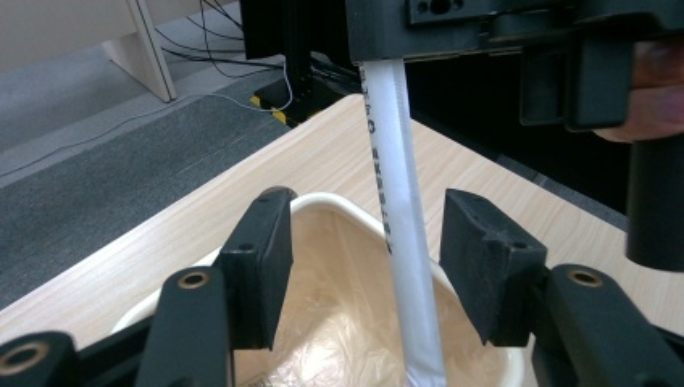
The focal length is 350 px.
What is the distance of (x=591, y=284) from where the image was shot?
0.06 metres

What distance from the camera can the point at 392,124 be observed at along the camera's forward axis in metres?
0.11

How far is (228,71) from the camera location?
1.82 metres

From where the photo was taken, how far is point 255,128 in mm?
1525

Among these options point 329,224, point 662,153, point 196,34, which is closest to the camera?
point 662,153

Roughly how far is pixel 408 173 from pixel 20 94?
7.091 feet

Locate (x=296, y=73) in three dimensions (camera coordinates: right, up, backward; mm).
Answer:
(-201, 530, -1535)

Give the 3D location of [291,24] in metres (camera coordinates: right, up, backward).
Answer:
(-0.203, 0.678, -1.399)

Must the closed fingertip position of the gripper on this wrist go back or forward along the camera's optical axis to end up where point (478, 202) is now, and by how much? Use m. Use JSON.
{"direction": "back", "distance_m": 0.017}

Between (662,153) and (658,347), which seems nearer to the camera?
(658,347)

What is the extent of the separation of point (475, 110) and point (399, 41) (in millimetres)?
858

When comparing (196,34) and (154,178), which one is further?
(196,34)

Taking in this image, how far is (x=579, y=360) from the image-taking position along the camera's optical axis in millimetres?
53

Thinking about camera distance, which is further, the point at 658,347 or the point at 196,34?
the point at 196,34

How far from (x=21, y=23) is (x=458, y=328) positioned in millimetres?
1569

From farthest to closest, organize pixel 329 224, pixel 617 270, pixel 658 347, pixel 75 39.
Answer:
pixel 75 39 → pixel 617 270 → pixel 329 224 → pixel 658 347

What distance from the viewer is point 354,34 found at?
11.2 cm

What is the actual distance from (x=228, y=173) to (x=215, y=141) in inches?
43.38

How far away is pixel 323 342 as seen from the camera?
307 mm

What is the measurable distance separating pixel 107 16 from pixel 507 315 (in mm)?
1665

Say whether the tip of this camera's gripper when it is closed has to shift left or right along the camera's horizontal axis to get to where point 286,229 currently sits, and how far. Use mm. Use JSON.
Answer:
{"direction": "left", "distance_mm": 24}

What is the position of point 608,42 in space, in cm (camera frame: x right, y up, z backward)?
(8.1, 4.6, -10.5)

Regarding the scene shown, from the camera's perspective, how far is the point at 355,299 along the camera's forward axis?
28.9cm

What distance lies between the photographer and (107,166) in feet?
4.36

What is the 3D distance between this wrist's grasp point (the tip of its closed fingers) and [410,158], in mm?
23

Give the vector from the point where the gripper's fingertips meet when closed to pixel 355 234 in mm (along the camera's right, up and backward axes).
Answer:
(0, -20, -122)

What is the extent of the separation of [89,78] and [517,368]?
2.15 metres
